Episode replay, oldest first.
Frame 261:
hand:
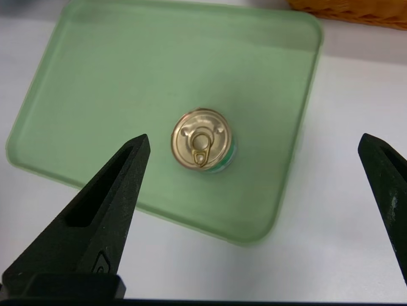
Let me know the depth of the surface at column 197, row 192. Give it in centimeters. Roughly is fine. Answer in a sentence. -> From the viewpoint of this photo, the surface at column 197, row 192 is 31 cm away.
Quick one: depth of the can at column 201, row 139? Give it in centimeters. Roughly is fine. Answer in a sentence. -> The photo places the can at column 201, row 139 at a depth of 29 cm.
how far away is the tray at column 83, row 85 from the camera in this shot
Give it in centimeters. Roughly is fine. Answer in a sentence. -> As far as I can tell, the tray at column 83, row 85 is 40 cm from the camera.
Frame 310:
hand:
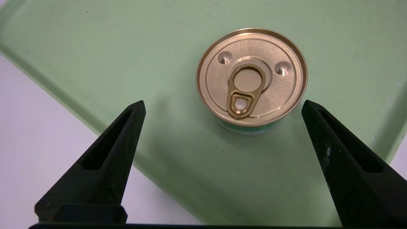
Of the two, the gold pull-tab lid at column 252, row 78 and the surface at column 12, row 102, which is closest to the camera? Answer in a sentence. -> Of the surface at column 12, row 102 and the gold pull-tab lid at column 252, row 78, the one nearer the lens is the gold pull-tab lid at column 252, row 78.
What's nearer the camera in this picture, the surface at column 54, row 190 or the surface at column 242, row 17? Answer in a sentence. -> Of the surface at column 54, row 190 and the surface at column 242, row 17, nearest the camera position is the surface at column 54, row 190.
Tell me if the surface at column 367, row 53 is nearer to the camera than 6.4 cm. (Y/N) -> N.
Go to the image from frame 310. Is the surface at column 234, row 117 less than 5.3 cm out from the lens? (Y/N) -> N.
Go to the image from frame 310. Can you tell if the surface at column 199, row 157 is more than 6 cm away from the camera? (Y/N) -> Y.
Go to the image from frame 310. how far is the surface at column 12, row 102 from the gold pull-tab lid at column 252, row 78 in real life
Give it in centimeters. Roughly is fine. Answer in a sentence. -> The straight-line distance between the gold pull-tab lid at column 252, row 78 and the surface at column 12, row 102 is 23 cm.
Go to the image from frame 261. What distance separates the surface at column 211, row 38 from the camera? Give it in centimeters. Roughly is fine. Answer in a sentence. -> The z-distance from the camera to the surface at column 211, row 38 is 35 cm.
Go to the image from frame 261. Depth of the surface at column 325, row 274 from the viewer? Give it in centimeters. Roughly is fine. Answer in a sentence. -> The surface at column 325, row 274 appears at a camera distance of 25 cm.
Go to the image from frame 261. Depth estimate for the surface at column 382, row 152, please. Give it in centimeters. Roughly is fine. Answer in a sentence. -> The camera is separated from the surface at column 382, row 152 by 10 cm.
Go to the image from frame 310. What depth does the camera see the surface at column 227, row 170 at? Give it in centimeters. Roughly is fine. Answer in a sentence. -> Seen from the camera, the surface at column 227, row 170 lies at a depth of 15 cm.
